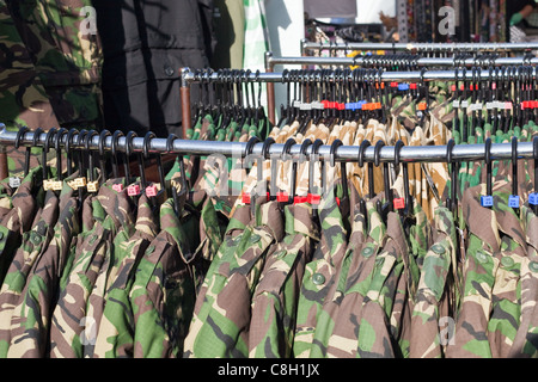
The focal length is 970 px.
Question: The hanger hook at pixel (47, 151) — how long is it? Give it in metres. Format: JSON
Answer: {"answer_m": 0.09}

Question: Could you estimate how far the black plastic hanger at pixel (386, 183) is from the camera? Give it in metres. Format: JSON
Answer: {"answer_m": 1.68}

